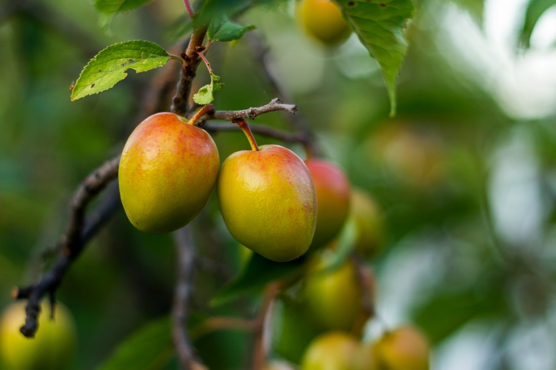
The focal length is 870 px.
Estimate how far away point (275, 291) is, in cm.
48.3
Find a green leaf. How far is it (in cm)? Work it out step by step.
Location: (117, 65)
Edge pixels: (71, 93), (160, 46)
Apparent size = sqrt((160 - 71)**2 + (93 - 46)**2) = 101 px
Actual size ~ 3.5 cm
Depth = focal length * actual size / apparent size = 870 * 3.5 / 101 = 30.1 cm
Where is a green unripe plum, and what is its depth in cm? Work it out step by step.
Location: (167, 174)
Edge pixels: (151, 232), (179, 116)
Apparent size = sqrt((179 - 151)**2 + (232 - 116)**2) = 119 px
Actual size ~ 4.2 cm
Depth = focal length * actual size / apparent size = 870 * 4.2 / 119 = 30.7 cm
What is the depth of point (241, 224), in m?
0.313
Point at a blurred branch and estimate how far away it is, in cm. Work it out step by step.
Location: (69, 242)
Edge pixels: (21, 331), (116, 157)
Apparent size = sqrt((116 - 21)**2 + (331 - 157)**2) = 198 px
Actual size ~ 9.0 cm
Depth = focal length * actual size / apparent size = 870 * 9.0 / 198 = 39.5 cm
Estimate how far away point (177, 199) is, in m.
0.304
